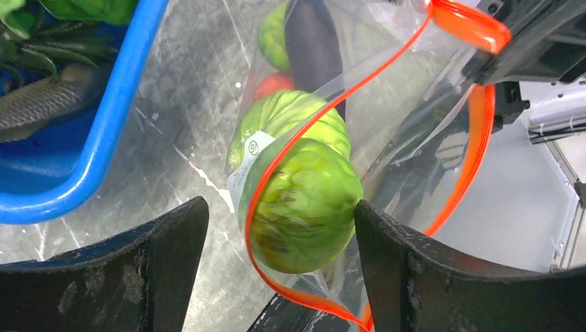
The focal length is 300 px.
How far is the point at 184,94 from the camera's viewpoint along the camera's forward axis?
1.187ft

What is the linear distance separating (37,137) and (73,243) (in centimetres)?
10.8

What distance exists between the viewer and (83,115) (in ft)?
0.95

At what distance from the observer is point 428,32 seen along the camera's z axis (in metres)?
0.14

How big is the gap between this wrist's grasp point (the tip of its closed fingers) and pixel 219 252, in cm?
23.4

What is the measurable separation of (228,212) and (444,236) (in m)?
0.39

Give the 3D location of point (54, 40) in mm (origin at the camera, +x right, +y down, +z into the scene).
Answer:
(-216, -116, 269)

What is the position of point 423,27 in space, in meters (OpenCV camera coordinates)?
(0.062, -0.066, 0.139)

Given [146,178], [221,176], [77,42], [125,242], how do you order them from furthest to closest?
[221,176] > [146,178] > [77,42] > [125,242]

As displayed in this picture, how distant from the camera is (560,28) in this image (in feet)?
0.45

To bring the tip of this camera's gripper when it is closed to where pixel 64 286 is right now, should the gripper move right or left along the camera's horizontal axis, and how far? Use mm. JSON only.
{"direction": "left", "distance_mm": 37}

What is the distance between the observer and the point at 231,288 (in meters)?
0.35

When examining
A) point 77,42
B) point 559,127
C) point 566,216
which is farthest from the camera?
point 566,216

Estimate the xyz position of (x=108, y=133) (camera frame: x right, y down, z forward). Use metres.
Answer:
(-0.130, -0.025, 0.209)

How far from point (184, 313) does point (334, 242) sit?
0.237ft

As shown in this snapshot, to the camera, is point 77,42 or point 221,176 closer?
point 77,42

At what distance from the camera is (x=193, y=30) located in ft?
1.24

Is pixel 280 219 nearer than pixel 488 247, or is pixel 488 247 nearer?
pixel 280 219

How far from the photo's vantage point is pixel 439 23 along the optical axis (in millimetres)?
137

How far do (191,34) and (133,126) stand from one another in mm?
139

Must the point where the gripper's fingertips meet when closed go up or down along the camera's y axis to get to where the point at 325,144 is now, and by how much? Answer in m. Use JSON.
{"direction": "up", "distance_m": 0.029}

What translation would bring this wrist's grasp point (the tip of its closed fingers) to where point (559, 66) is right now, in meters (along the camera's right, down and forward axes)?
(0.160, -0.076, 0.021)

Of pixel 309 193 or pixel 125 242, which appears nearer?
pixel 125 242

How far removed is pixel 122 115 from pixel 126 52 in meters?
0.05

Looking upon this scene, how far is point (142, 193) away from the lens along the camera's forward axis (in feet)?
1.07

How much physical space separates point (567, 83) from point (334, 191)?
0.16 m

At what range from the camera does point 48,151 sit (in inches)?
11.40
